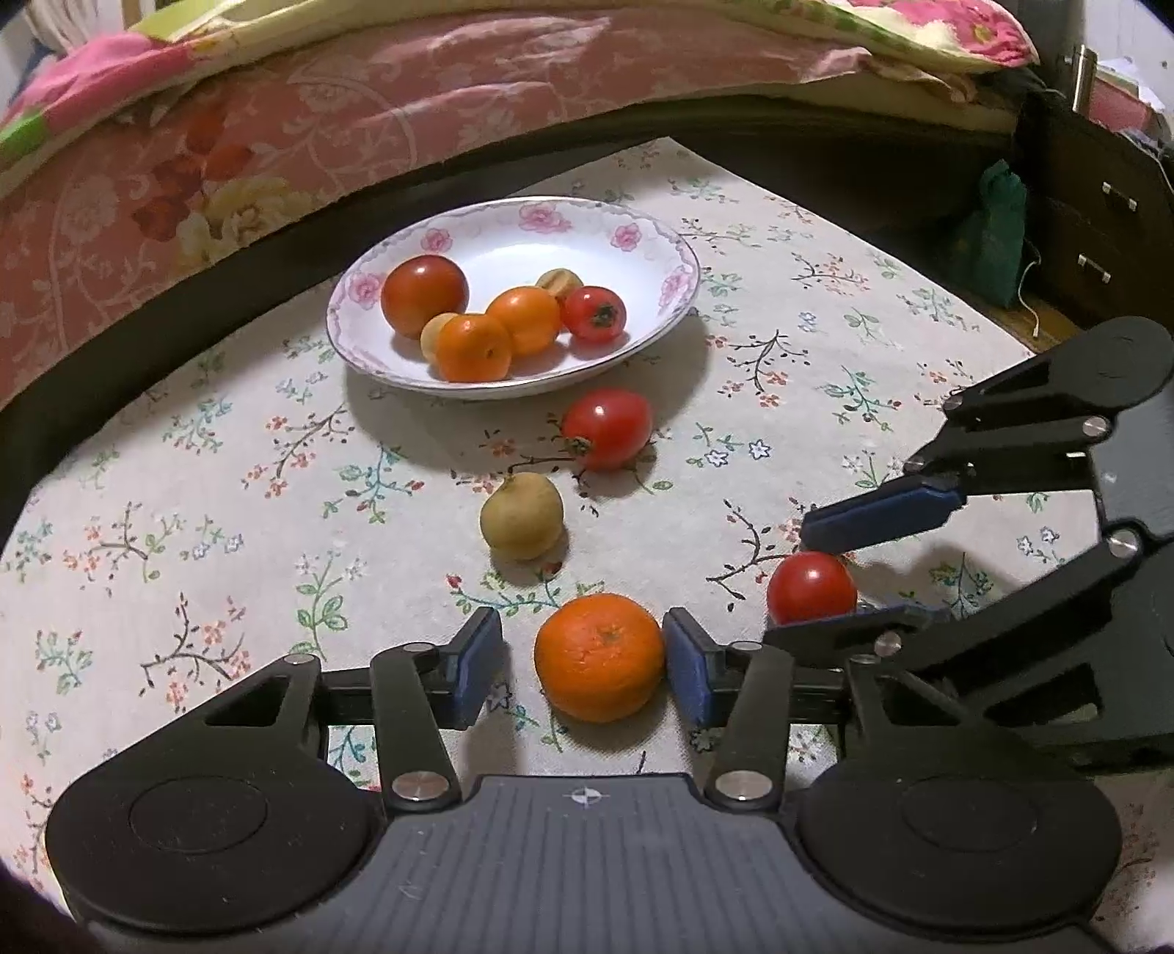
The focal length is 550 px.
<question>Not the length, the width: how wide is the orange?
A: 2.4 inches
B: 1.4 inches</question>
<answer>B</answer>
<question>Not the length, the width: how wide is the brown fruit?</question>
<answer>1.1 inches</answer>
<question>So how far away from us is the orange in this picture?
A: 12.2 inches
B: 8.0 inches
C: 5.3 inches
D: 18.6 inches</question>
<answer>C</answer>
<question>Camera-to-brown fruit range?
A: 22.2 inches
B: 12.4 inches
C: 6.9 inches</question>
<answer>C</answer>
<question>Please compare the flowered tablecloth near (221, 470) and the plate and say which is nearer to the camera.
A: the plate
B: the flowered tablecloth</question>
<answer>B</answer>
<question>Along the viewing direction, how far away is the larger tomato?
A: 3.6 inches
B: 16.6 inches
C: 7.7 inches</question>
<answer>C</answer>
